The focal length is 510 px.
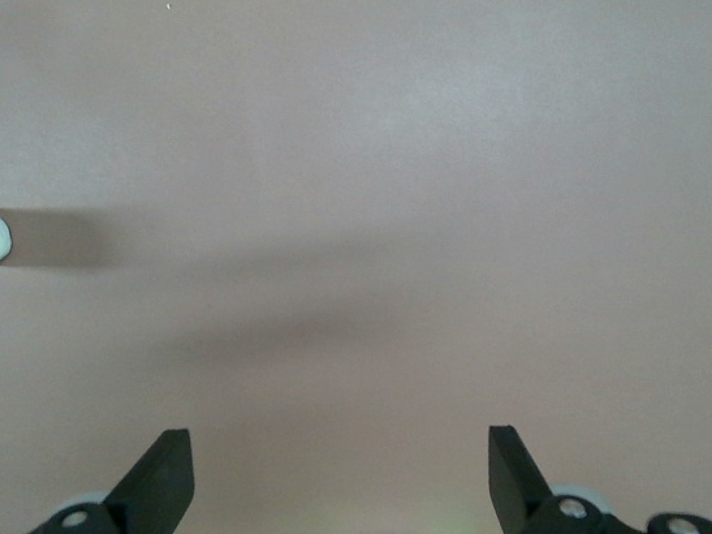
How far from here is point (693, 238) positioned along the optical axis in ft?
1.997

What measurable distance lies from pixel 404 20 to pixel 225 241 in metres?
0.345

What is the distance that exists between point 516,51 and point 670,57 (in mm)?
182

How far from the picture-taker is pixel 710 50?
1.840 ft

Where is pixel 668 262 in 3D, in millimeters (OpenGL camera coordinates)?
(394, 6, -617)

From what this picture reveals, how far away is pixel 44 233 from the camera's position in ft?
2.162

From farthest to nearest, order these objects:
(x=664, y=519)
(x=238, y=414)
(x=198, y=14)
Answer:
1. (x=238, y=414)
2. (x=198, y=14)
3. (x=664, y=519)

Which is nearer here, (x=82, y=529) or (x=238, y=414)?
(x=82, y=529)

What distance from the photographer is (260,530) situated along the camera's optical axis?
0.735m

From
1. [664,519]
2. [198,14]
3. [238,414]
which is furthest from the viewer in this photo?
[238,414]

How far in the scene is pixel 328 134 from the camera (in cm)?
61.0

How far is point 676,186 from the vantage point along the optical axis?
1.957 feet

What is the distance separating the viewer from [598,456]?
679mm

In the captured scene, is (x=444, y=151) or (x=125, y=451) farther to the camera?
(x=125, y=451)

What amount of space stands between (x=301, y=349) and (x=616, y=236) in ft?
1.401

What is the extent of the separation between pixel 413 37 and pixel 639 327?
463 millimetres

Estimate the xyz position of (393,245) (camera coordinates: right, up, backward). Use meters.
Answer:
(0.048, 0.028, -0.634)

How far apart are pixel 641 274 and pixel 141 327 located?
652 millimetres

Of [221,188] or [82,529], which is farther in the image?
[221,188]

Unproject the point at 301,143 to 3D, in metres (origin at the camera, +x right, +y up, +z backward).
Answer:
(-0.066, 0.151, -0.614)

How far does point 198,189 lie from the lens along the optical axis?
2.081 feet

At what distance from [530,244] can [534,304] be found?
7.9 centimetres

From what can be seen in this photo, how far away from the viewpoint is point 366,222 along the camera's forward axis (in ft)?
2.067
